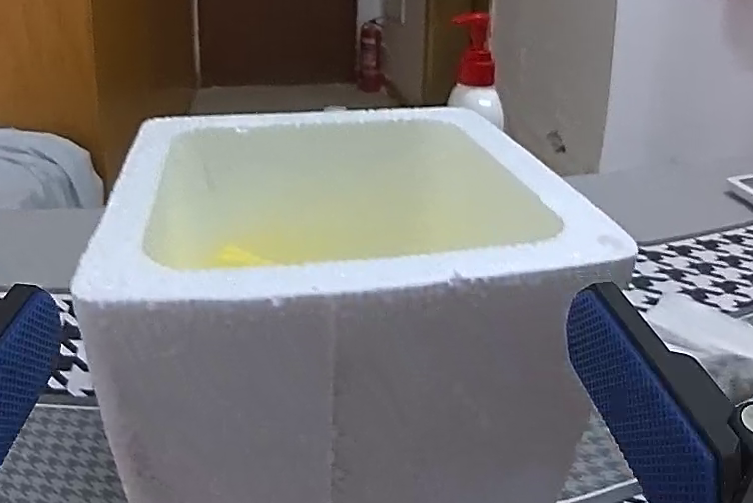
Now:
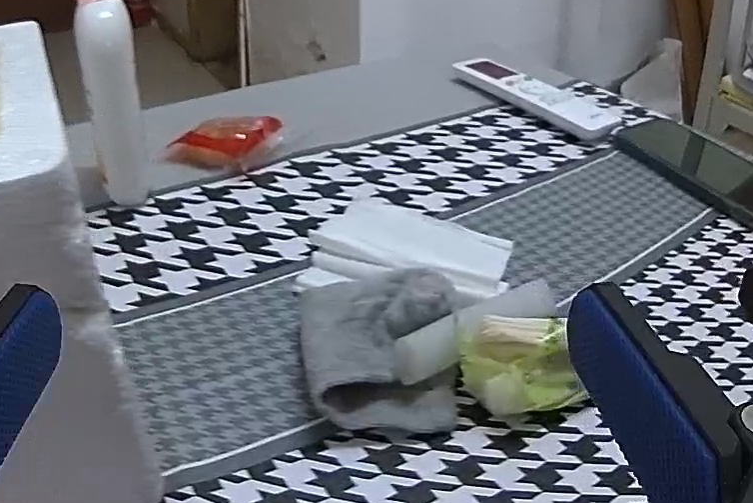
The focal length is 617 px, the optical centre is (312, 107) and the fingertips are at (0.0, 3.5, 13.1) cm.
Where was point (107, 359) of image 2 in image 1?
[583, 403]
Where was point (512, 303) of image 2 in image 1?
out of view
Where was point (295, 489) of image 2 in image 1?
out of view
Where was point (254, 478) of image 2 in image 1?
out of view
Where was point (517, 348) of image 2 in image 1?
out of view
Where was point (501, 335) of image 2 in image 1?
out of view
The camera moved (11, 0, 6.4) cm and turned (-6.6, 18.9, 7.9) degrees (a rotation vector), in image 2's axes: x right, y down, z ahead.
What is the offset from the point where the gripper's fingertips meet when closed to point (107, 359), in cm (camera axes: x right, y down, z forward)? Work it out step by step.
In image 1: (583, 403)
Lens distortion: too large to triangulate
Depth ≈ 16.9 cm
Right of the camera ≈ -6.2 cm
Down from the camera ≈ 7.7 cm
From the fingertips = (right, down, depth) - fingertips = (-6.2, 7.7, 16.9) - (0.0, 3.5, 13.1) = (-6.2, 4.2, 3.8) cm
Between the fingers? no
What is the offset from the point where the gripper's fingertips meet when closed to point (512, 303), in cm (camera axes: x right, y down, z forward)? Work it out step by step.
In image 1: out of view, so can't triangulate
Depth ≈ 28.8 cm
Right of the camera ≈ 10.1 cm
Down from the camera ≈ 9.9 cm
From the fingertips = (right, down, depth) - fingertips = (10.1, 9.9, 28.8) - (0.0, 3.5, 13.1) = (10.1, 6.4, 15.7) cm
Between the fingers? no
